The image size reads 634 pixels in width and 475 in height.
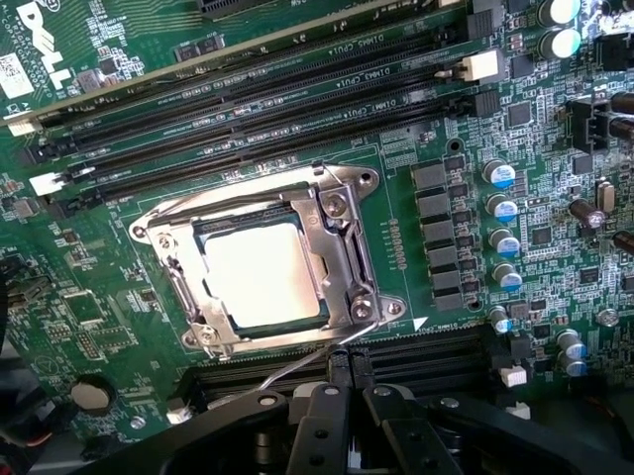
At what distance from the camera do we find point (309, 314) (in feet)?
0.527

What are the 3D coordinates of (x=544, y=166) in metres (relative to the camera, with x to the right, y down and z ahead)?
(0.080, -0.026, 0.135)

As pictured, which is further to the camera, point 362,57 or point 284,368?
point 284,368

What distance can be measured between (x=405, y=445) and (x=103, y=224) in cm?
14.5

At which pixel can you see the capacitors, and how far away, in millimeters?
(503, 210), 134 millimeters

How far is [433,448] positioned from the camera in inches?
2.97

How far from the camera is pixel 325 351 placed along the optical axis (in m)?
0.175

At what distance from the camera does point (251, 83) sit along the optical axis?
5.16 inches

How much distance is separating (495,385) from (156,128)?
16.8cm

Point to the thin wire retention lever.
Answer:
[296,365]

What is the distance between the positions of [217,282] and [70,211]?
0.060m

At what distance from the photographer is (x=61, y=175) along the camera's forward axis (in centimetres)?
13.8

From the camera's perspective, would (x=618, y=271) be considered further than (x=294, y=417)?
Yes

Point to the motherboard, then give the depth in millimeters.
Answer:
(119, 109), 139 millimeters

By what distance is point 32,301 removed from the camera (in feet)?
0.552

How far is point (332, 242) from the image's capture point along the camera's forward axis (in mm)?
147

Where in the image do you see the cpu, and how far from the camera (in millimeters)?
(261, 272), 155 millimeters

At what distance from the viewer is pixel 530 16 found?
118 millimetres

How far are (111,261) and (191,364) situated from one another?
63mm

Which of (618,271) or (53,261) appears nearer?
(618,271)

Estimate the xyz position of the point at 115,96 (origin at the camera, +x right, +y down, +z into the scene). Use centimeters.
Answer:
(-6.5, -4.7, 12.5)
